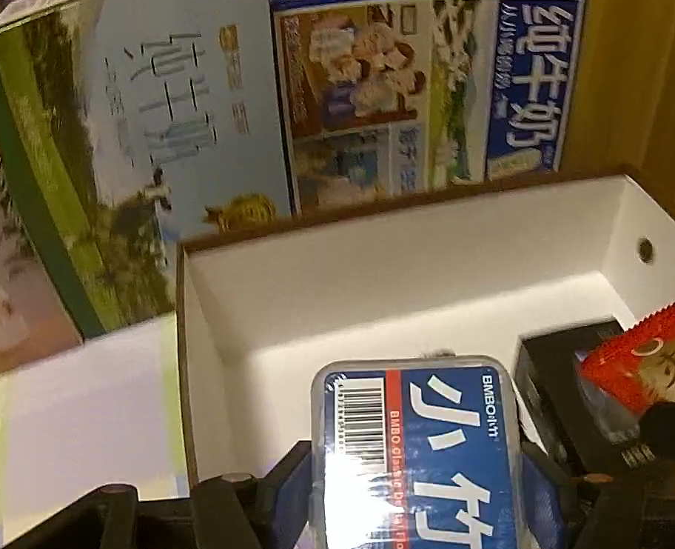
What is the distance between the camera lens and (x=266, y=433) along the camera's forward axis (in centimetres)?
36.9

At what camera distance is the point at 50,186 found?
0.348m

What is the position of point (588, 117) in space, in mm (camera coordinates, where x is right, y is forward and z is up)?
(319, 646, 211)

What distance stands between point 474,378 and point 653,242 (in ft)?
1.035

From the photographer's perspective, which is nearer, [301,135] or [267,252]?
[267,252]

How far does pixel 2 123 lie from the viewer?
0.304 meters

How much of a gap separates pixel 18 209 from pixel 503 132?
0.418 meters

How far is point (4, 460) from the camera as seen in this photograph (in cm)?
35.9

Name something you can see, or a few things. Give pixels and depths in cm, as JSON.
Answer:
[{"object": "floss pick case", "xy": [422, 479], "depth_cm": 12.7}]

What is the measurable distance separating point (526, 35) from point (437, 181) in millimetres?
162

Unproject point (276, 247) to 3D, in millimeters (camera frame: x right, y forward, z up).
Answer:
(-40, 362, 18)

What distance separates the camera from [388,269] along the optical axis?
1.301 ft

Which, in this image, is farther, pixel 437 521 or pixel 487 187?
pixel 487 187

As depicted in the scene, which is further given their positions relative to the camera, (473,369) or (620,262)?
(620,262)

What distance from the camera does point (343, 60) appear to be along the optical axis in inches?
16.30

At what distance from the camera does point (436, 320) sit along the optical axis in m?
0.432

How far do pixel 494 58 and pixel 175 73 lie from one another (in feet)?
0.874

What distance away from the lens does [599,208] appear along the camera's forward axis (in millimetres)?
403
